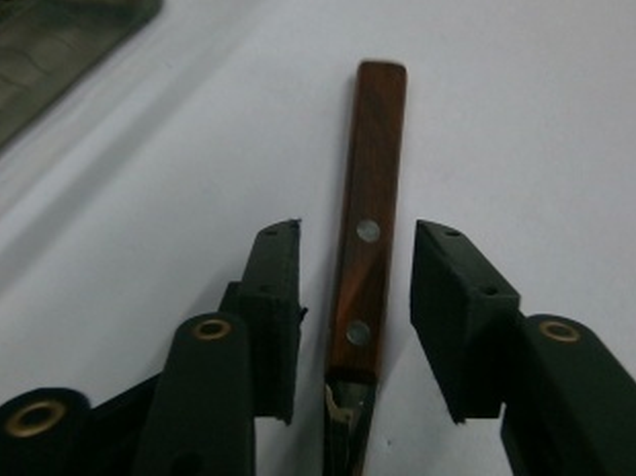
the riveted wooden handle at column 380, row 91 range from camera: 13.6 centimeters
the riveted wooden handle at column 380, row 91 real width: 1.3 centimeters
